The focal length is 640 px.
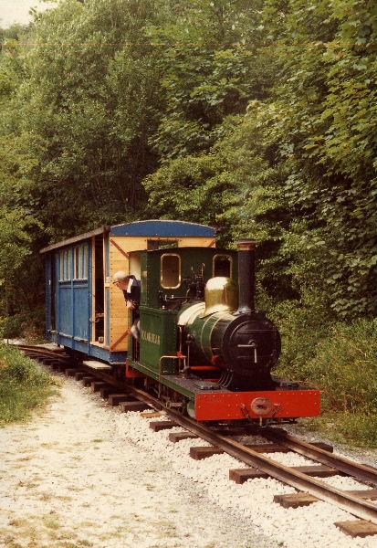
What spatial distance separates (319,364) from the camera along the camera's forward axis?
415 inches

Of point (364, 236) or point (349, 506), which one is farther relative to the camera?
point (364, 236)

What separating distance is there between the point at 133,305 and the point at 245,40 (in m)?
13.0

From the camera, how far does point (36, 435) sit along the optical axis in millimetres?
8562

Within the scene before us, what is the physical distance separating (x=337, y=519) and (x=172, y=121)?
1711cm

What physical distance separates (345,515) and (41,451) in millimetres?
3920

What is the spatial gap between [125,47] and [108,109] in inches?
85.4

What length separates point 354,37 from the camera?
373 inches

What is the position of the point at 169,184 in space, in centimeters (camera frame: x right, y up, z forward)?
(-56, 258, 1848)

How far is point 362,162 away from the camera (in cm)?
1058

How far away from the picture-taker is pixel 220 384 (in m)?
8.05

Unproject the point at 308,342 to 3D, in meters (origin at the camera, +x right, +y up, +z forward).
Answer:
(2.36, -1.35, 12.48)

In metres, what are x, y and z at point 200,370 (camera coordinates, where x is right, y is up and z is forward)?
(0.16, -1.33, 8.80)

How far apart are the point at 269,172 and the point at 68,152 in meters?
9.41

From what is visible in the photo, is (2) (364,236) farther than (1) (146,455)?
Yes

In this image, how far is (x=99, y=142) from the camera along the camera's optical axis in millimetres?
22484

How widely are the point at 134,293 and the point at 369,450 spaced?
4564mm

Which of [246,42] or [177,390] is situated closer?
[177,390]

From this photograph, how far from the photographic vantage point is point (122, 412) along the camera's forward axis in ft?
33.4

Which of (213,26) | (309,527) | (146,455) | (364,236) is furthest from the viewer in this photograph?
(213,26)

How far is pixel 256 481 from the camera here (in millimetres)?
6266

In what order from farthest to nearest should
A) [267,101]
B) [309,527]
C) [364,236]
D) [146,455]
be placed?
[267,101] > [364,236] > [146,455] > [309,527]

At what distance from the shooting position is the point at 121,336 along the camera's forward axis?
11219mm
